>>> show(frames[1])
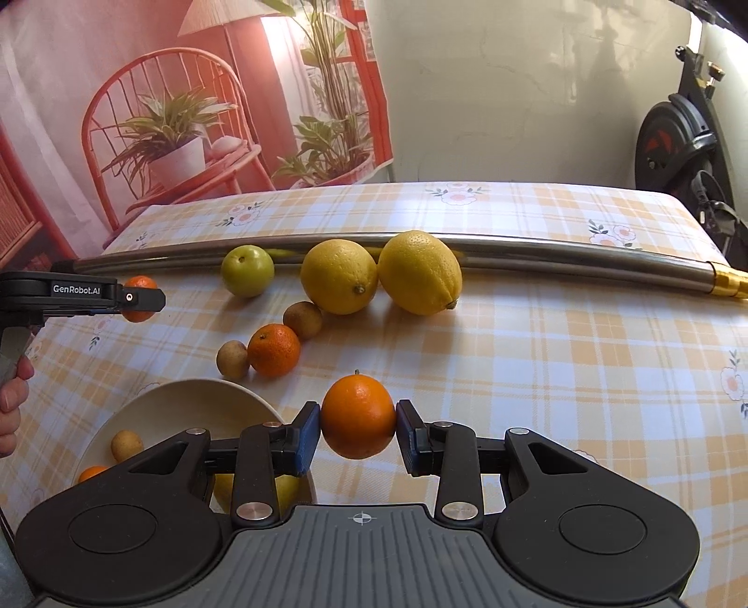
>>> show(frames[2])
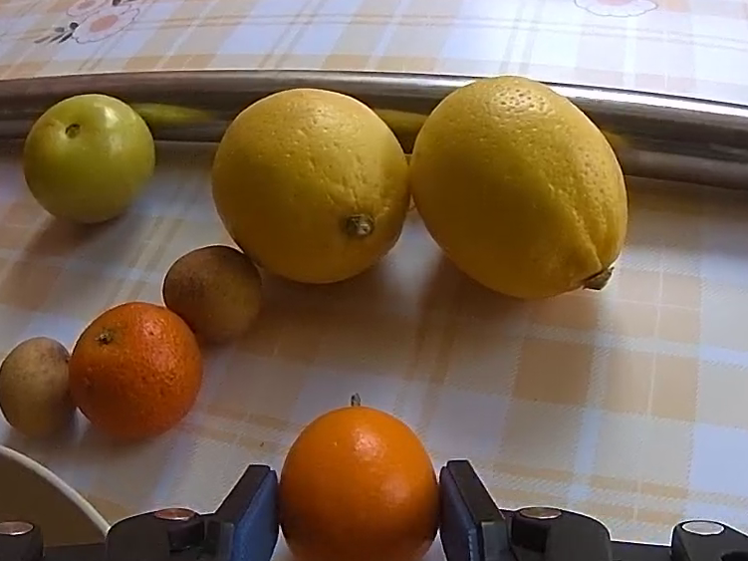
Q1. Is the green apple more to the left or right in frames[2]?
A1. left

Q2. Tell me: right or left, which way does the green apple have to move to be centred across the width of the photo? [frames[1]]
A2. right

